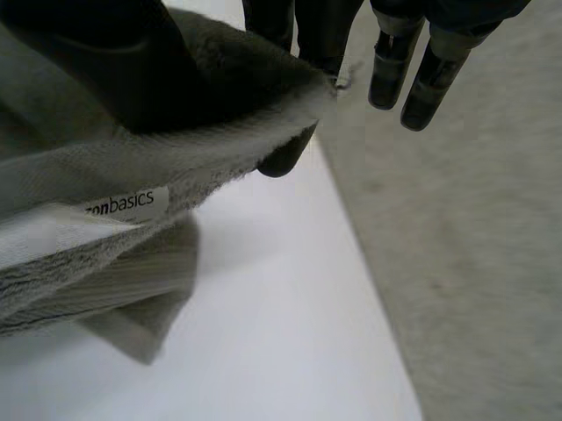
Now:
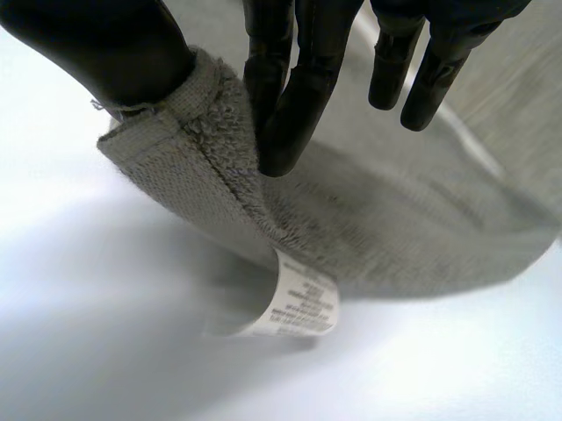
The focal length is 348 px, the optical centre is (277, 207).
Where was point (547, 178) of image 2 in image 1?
[348, 168]
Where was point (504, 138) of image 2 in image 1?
[330, 129]
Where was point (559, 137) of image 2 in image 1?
[362, 139]
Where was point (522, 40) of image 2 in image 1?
[357, 52]
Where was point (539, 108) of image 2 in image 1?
[355, 113]
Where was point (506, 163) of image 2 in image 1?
[327, 150]
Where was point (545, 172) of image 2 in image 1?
[348, 163]
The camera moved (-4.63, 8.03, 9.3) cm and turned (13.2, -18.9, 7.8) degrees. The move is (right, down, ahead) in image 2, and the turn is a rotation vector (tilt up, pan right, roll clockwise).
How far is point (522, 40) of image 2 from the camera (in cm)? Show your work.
Match in image 1: (357, 52)
Lens distortion: small
Without the rotation = (357, 52) rotated by (-13.2, 18.9, -7.8) degrees = (462, 110)
Parallax in y = 110 − 40 = 70 px
Pixels from centre = 110 − 207 = -97 px
Depth = (focal length × move down − pixels from centre × move ahead) / parallax = (348 × 8.03 − (-97) × 9.3) / 70 = (2794.44 − (-902.1)) / 70 = 3696.54 / 70 = 52.8 cm
